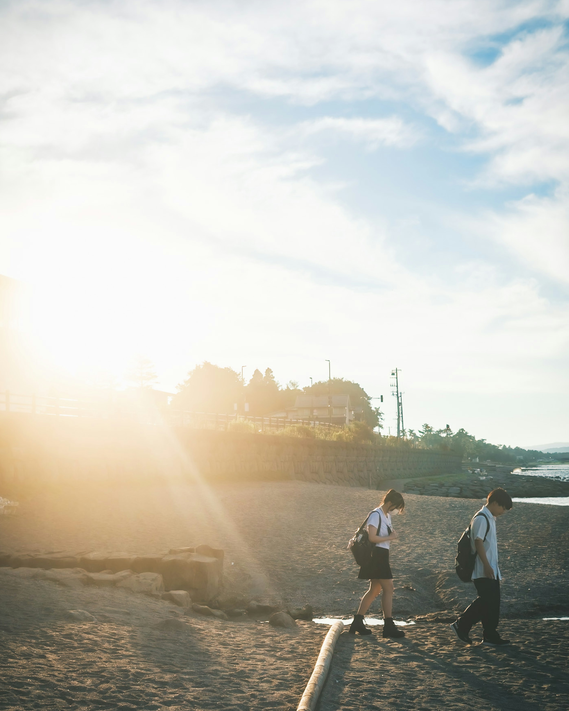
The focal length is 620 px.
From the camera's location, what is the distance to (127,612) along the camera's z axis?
7.25 metres

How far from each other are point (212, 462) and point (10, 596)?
61.1 feet

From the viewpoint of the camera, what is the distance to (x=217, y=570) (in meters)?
9.61

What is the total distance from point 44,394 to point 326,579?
2065 centimetres

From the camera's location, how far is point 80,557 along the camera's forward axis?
950 centimetres

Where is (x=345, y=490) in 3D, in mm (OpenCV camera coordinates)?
(2583, 5799, 26307)

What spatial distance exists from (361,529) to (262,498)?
14.1 meters

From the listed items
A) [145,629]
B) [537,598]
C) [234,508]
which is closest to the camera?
[145,629]

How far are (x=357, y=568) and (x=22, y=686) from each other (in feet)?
25.8

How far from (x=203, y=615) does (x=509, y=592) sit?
16.6 ft

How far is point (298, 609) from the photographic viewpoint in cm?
911

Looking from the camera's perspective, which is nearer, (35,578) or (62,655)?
(62,655)

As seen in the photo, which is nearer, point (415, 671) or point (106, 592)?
point (415, 671)

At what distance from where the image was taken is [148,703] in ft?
15.4

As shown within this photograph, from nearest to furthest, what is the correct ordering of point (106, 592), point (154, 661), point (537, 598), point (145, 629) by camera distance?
1. point (154, 661)
2. point (145, 629)
3. point (106, 592)
4. point (537, 598)

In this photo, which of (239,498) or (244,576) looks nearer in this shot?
(244,576)

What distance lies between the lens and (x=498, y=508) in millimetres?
6635

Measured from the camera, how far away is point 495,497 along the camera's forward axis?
21.7 ft

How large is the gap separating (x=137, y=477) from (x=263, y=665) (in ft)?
52.8

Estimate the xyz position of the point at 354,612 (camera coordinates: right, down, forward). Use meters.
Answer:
(1.06, 3.89, 9.32)

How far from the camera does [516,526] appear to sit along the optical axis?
1632 cm

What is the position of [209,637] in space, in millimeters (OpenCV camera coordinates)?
(-847, 3214, 7001)

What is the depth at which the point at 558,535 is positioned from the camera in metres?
15.2
